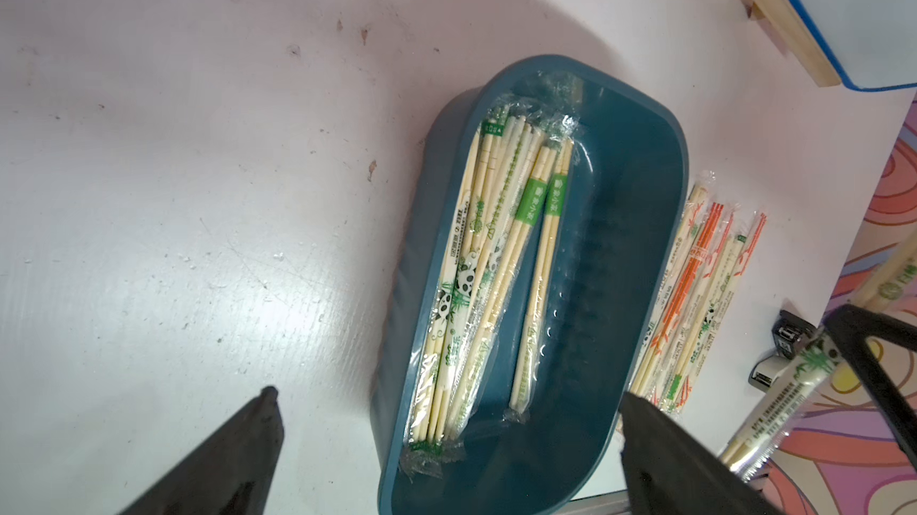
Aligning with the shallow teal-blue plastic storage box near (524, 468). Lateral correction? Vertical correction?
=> 0.056 metres to the right / 0.173 metres down
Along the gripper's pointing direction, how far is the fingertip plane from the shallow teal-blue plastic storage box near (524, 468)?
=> Roughly 0.086 metres
